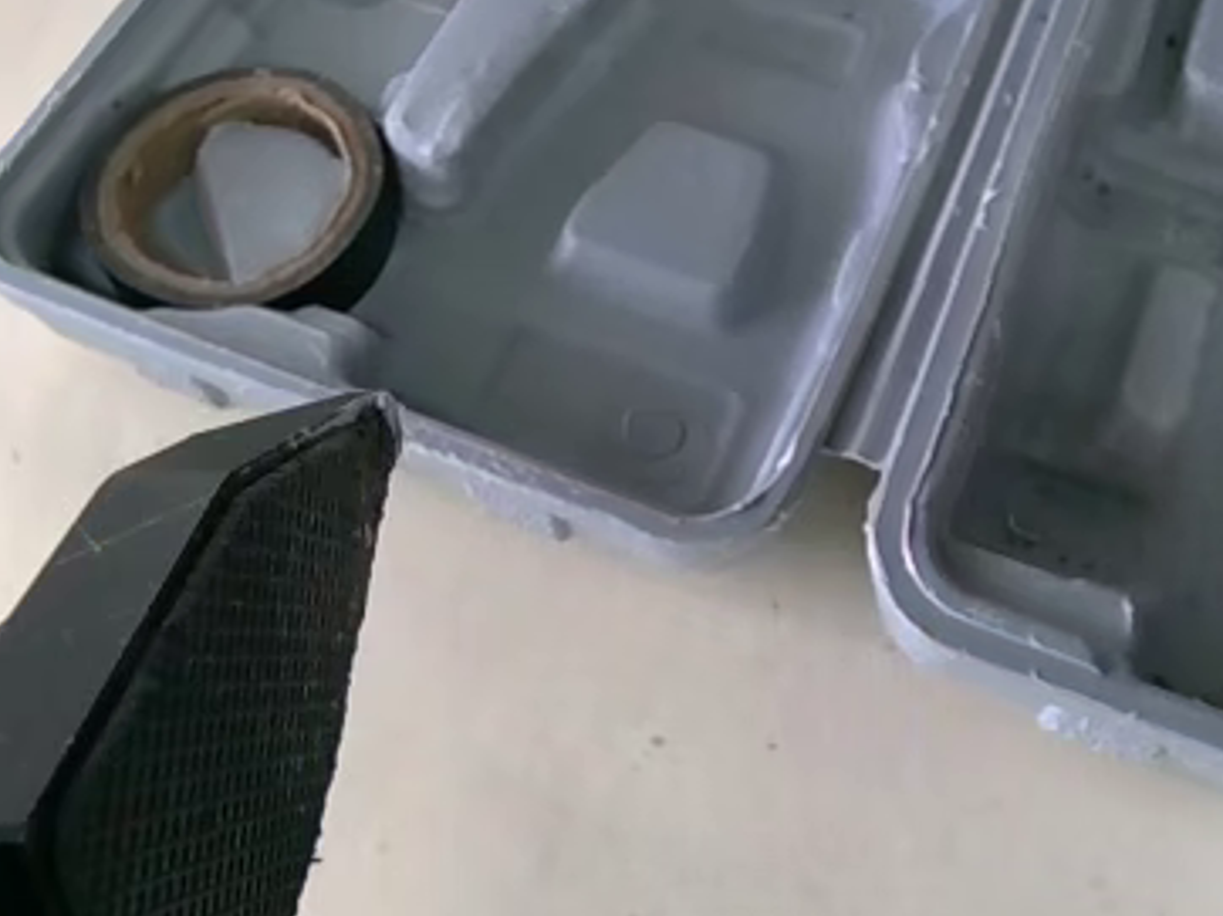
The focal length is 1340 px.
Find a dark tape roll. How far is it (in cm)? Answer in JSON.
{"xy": [146, 163], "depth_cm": 19.1}
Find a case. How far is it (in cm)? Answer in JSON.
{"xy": [869, 99], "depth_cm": 20.6}
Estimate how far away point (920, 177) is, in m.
0.185
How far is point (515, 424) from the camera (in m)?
0.179
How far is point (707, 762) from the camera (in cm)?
16.1
